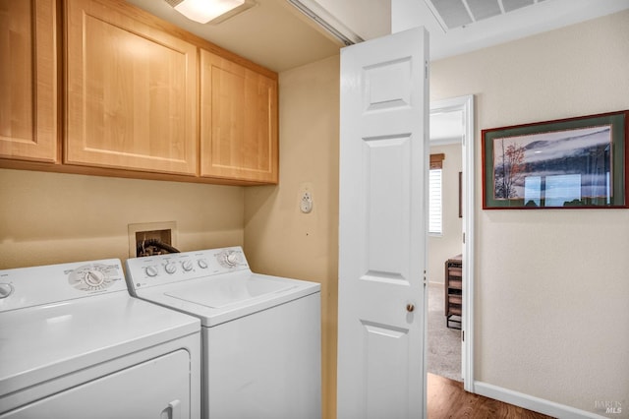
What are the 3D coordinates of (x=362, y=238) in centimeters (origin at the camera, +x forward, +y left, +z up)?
(158, -22, -14)

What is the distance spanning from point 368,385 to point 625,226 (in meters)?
1.78

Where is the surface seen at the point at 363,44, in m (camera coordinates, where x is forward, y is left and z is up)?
(1.57, -0.23, 0.76)

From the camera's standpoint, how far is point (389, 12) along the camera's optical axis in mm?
1779

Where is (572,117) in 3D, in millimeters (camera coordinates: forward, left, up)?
(2150, -1639, 584)

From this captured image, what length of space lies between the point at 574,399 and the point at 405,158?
6.57 ft

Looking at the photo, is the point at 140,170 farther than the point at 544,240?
No

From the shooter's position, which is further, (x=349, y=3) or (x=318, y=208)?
(x=318, y=208)

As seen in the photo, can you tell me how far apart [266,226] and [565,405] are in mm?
2230

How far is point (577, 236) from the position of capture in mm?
2129

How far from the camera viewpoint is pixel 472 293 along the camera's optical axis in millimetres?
2479

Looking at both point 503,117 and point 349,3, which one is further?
point 503,117

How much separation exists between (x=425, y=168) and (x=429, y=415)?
173 centimetres

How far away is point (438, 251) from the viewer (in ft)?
19.1

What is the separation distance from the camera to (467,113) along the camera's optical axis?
98.8 inches

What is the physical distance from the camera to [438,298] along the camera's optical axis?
5.12 meters

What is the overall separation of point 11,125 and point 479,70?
8.80ft

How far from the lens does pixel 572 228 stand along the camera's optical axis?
2.14 metres

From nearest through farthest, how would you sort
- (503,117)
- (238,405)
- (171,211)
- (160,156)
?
(238,405)
(160,156)
(171,211)
(503,117)

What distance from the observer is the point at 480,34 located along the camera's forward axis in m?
2.38

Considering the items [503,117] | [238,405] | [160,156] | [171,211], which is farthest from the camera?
[503,117]

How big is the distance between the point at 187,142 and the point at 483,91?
82.1 inches

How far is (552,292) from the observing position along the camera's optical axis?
2.21 meters
